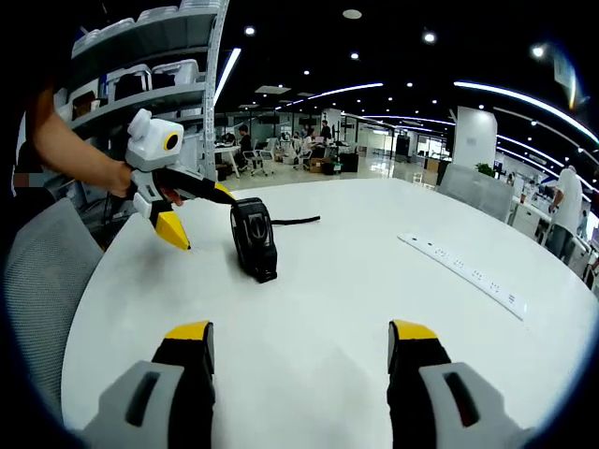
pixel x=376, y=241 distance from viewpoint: 33.6 centimeters
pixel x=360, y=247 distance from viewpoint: 31.7 centimeters
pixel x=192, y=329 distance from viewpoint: 11.1 centimeters
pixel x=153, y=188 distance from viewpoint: 18.4 centimeters
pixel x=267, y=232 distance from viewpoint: 23.7 centimeters
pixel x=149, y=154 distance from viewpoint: 17.6 centimeters
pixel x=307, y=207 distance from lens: 47.9 centimeters
